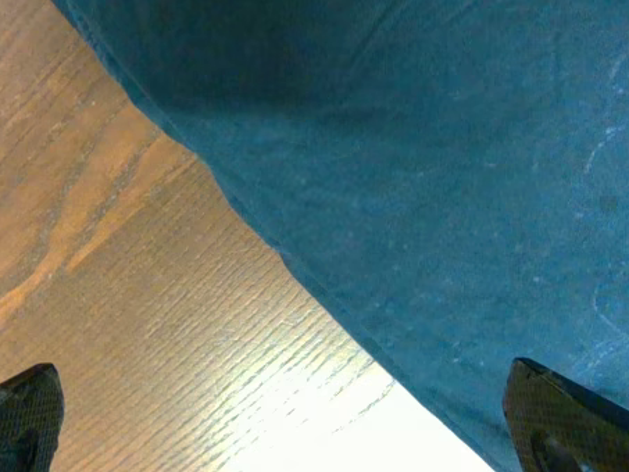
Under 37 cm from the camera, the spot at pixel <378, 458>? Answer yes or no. Yes.
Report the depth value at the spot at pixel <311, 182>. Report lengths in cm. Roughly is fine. ~23 cm.
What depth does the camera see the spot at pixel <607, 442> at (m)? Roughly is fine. ~0.07 m.
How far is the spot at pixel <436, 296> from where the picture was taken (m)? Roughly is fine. ~0.24 m.
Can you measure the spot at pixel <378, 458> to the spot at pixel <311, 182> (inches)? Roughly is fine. ~6 in.
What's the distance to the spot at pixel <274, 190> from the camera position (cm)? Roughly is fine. ~23 cm.
